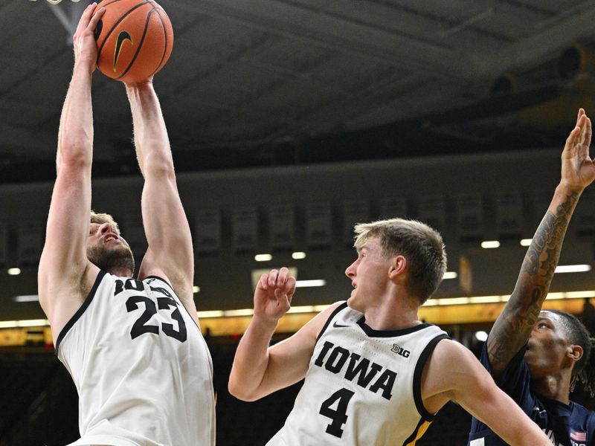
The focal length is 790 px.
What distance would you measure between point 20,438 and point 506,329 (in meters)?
12.5

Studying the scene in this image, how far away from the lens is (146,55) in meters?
3.64

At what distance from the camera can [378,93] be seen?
12.9m

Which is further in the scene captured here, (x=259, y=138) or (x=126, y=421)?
(x=259, y=138)

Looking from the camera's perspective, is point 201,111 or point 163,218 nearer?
point 163,218

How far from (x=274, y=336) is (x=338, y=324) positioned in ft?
39.9

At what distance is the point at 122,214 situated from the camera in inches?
569

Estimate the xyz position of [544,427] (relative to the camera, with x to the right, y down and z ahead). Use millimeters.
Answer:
(1014, 843, 3238)

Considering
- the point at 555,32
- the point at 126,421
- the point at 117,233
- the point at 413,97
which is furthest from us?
the point at 413,97

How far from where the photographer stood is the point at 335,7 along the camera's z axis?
10219 millimetres

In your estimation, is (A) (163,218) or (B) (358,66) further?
(B) (358,66)

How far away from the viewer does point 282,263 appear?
14.3 meters

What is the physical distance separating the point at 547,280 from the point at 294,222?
11218 millimetres

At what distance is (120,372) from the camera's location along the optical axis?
2762 millimetres

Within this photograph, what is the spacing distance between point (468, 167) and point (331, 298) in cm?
345

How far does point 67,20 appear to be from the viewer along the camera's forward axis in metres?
9.15

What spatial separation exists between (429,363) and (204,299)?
497 inches

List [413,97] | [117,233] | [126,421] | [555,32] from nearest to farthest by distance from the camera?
[126,421]
[117,233]
[555,32]
[413,97]

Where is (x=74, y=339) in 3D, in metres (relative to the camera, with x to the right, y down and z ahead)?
(-0.82, 0.43, 2.88)

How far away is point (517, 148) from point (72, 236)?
38.8ft

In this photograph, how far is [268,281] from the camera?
2699 millimetres

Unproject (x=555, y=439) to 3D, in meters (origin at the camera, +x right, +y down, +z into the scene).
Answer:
(1.07, 0.90, 3.27)

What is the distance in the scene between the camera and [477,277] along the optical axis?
46.1ft
